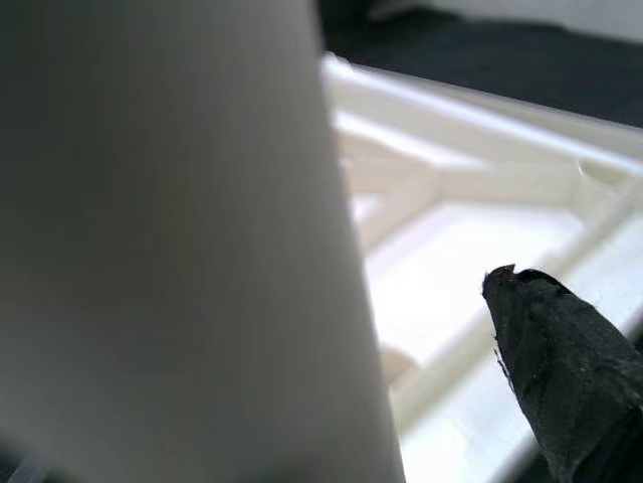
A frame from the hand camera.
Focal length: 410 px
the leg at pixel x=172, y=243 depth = 0.04 meters.
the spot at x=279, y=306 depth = 0.06 meters.
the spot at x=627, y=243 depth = 0.27 meters.
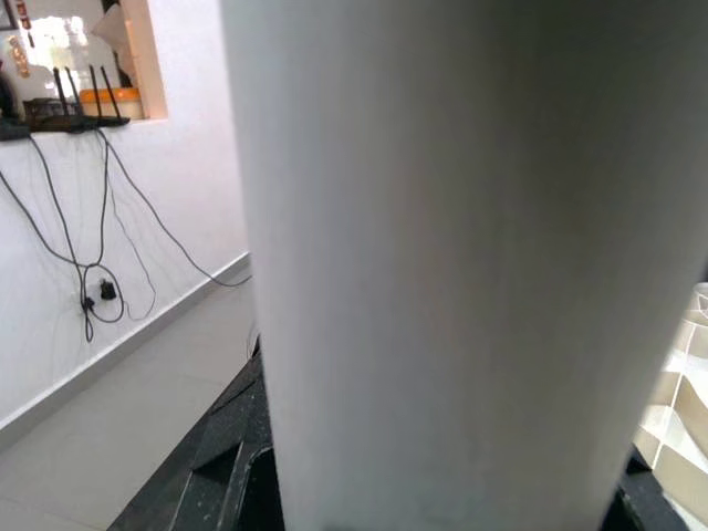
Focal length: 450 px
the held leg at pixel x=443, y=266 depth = 0.05 meters.
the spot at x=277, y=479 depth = 0.07 meters.
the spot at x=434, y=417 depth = 0.05 meters.
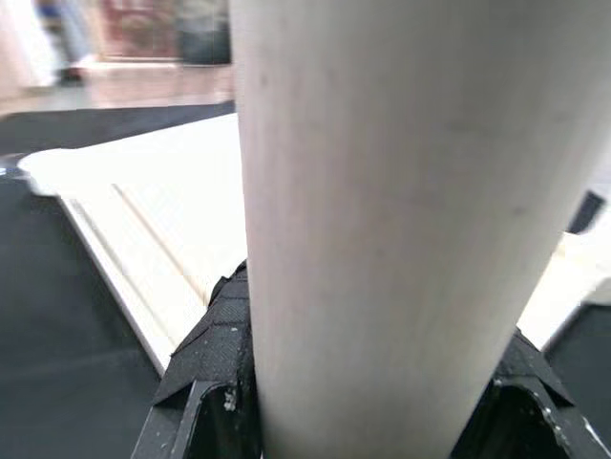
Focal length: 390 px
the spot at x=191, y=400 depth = 0.06 meters.
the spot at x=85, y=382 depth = 0.26 meters.
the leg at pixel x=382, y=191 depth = 0.04 meters.
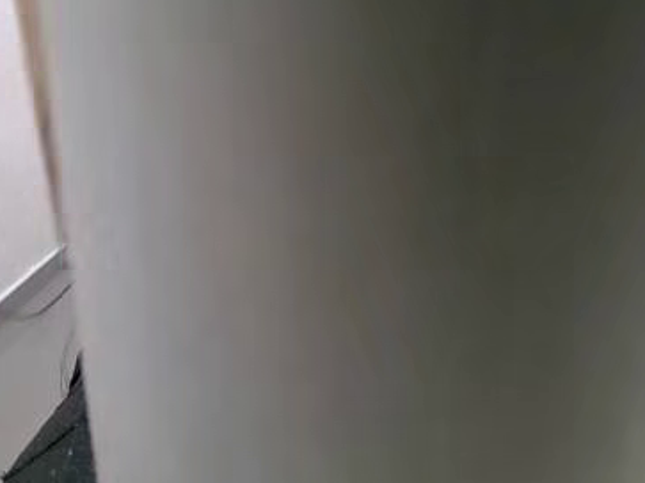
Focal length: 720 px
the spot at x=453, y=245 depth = 0.05 meters.
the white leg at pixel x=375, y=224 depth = 0.05 meters.
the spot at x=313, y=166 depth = 0.05 meters.
